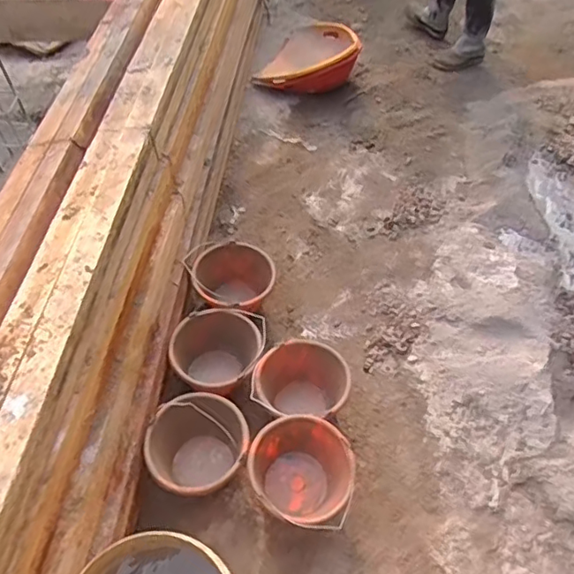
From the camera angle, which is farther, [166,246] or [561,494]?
[166,246]

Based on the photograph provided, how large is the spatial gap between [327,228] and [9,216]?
1.101 metres

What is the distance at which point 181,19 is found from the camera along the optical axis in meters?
1.974

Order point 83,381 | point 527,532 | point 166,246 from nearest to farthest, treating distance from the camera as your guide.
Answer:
point 83,381
point 527,532
point 166,246

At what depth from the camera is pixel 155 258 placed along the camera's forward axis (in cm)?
156.9

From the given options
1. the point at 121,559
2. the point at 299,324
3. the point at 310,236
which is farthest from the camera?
the point at 310,236

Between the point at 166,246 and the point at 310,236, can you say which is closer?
the point at 166,246

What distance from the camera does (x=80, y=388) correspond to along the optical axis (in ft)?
3.880

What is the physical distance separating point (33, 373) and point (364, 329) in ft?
3.343

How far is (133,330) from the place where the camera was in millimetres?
1406

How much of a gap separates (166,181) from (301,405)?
2.470ft

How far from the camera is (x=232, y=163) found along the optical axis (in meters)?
2.270

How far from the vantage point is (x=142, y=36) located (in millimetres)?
1909

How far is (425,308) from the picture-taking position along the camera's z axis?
1.795 meters

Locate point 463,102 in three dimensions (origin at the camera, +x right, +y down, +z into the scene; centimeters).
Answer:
(81.1, -84.7, 259.4)

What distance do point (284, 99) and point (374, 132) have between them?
0.473m

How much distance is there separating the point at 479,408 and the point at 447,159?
3.761ft

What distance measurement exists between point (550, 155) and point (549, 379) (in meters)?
1.080

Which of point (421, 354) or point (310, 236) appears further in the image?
point (310, 236)

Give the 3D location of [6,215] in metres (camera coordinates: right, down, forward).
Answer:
(-0.680, -0.172, 1.368)

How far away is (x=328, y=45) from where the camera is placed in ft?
8.938

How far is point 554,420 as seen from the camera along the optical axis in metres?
1.482

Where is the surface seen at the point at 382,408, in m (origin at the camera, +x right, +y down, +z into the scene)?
(0.273, 0.346, 1.609)
